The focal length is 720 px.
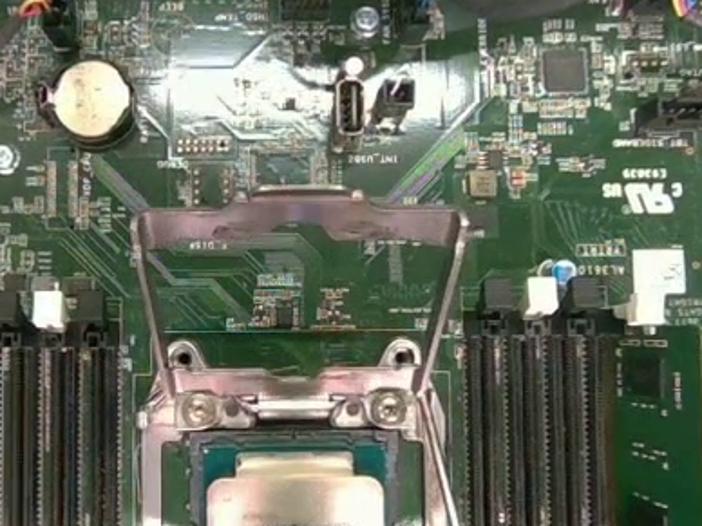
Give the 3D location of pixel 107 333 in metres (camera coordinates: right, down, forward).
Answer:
(-0.059, 0.017, 0.169)

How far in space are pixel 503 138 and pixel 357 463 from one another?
3.59 inches

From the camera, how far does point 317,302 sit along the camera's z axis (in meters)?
0.183

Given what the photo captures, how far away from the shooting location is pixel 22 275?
17.5cm

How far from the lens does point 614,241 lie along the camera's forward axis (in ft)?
0.637

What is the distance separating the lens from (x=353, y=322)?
184 millimetres

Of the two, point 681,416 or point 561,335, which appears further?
point 561,335

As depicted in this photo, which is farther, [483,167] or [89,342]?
[483,167]

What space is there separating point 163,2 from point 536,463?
0.152 m

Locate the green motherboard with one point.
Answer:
[554,152]

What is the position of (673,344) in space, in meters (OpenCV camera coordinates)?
(0.069, 0.018, 0.164)

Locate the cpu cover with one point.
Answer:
(308,212)

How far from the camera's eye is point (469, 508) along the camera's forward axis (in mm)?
181

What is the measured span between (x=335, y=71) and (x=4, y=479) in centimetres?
13.5

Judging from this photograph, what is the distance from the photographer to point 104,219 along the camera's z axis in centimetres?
17.9

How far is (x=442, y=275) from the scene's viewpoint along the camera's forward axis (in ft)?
0.584

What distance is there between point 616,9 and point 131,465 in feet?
0.567

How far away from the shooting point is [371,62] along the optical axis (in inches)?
7.53

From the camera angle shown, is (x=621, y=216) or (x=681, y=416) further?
(x=621, y=216)
